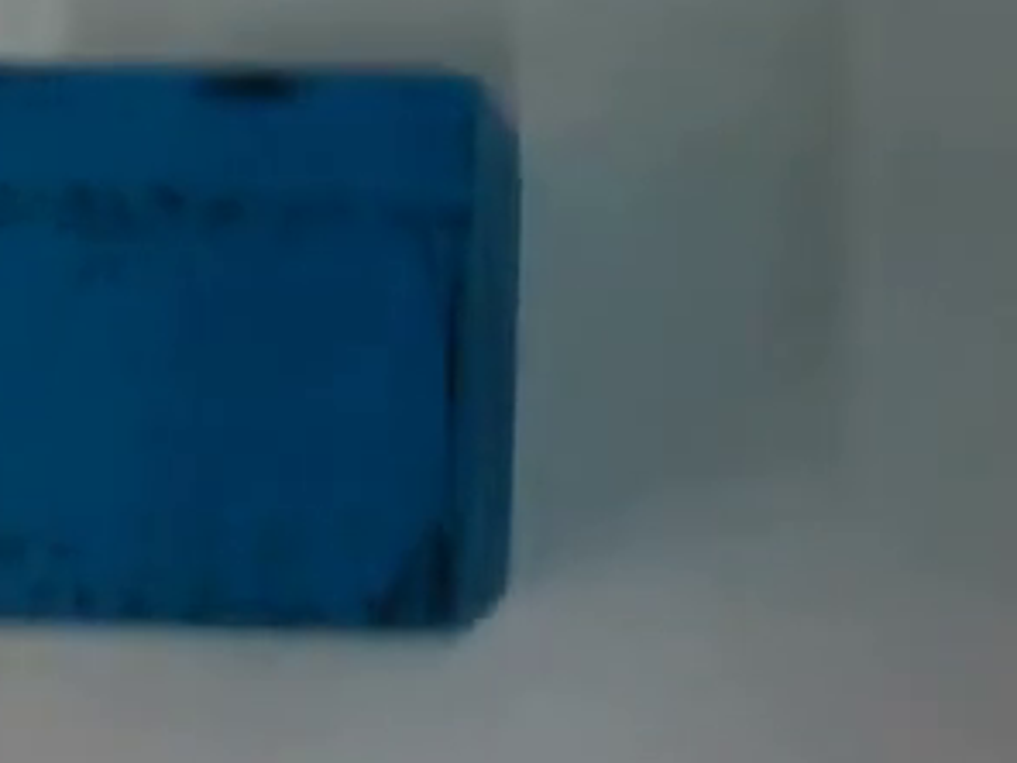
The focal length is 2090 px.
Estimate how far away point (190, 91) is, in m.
0.188
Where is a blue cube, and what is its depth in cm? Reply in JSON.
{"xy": [214, 396], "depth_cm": 18.3}
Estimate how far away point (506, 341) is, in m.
0.217
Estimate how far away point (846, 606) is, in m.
0.225
